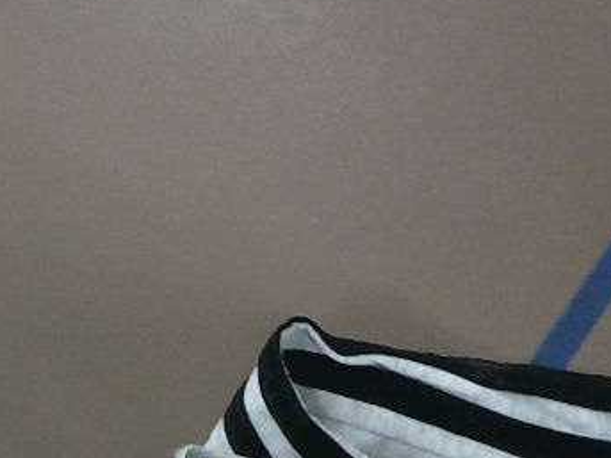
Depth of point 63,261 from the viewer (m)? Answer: 0.294 metres
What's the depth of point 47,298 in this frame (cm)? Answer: 29.4 centimetres
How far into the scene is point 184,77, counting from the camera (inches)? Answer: 11.5 inches
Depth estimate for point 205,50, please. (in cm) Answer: 29.3 centimetres
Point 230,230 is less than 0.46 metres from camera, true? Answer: Yes
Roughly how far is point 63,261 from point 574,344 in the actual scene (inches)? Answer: 6.9 inches
